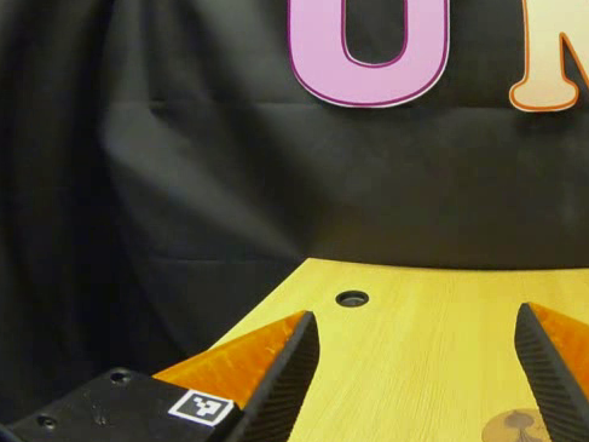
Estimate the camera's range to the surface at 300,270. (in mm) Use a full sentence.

The distance between the lens and the surface at 300,270 is 717 millimetres.

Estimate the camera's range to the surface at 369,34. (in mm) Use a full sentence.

The distance between the lens and the surface at 369,34 is 538 millimetres.

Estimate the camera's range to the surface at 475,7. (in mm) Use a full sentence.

The distance between the lens and the surface at 475,7 is 451 millimetres.

